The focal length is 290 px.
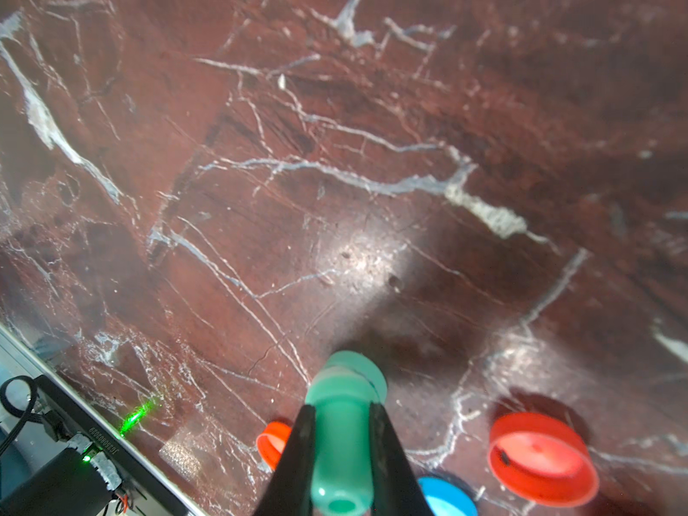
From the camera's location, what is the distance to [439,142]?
72 millimetres

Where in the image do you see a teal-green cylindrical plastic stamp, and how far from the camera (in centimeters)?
(339, 388), 9.5 centimeters

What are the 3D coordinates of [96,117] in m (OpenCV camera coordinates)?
(-0.104, -0.055, 0.120)

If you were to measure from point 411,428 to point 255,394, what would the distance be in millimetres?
79

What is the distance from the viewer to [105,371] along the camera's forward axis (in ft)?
0.725

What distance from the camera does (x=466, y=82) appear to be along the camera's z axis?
65 millimetres

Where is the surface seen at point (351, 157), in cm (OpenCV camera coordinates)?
(0.2, -2.7, 8.2)

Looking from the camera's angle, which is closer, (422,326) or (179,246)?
(422,326)

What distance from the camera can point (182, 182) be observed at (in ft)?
0.371

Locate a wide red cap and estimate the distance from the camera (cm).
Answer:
(542, 460), 9.2 cm

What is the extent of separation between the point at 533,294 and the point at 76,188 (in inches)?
8.00

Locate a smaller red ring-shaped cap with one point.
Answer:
(274, 442)

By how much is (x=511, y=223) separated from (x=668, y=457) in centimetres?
7.2

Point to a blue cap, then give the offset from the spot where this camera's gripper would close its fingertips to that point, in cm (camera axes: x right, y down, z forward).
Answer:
[446,496], offset (3.9, 3.4, 1.5)

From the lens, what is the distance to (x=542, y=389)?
0.278 feet

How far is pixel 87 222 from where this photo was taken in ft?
0.503

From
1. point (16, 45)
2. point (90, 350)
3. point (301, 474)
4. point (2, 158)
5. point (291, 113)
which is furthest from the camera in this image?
point (90, 350)

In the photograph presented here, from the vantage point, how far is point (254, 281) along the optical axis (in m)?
0.117

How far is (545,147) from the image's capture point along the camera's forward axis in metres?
0.064

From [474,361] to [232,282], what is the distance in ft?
0.314

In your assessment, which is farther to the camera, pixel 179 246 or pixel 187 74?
pixel 179 246
